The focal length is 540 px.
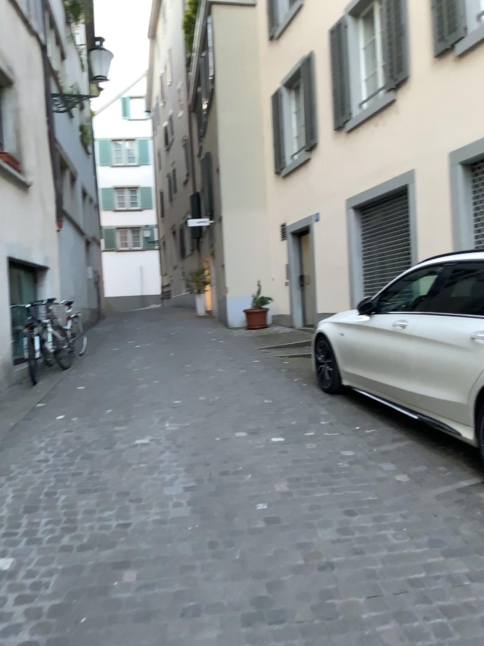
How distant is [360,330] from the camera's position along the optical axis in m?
4.85

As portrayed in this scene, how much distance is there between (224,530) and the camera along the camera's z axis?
2.82 m

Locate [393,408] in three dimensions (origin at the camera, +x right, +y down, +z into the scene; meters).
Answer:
(1.27, 0.77, 4.48)

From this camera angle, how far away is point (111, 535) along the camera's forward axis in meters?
2.79

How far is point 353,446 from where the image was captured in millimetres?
4035

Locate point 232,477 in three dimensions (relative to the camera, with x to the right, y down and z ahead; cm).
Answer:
(-6, 106, 353)

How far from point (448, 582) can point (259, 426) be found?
243cm

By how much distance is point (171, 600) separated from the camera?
224 centimetres

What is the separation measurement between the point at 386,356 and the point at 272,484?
5.27 ft

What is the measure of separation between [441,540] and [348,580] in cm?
61

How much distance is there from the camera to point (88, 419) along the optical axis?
4938 millimetres

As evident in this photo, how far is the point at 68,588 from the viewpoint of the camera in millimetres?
2344

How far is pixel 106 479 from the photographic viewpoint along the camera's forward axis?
138 inches

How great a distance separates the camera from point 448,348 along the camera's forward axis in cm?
362

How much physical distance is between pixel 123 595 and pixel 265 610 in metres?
0.60

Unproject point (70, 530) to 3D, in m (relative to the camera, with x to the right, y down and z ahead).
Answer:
(-0.91, 1.14, 2.86)

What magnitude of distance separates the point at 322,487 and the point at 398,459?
2.35ft
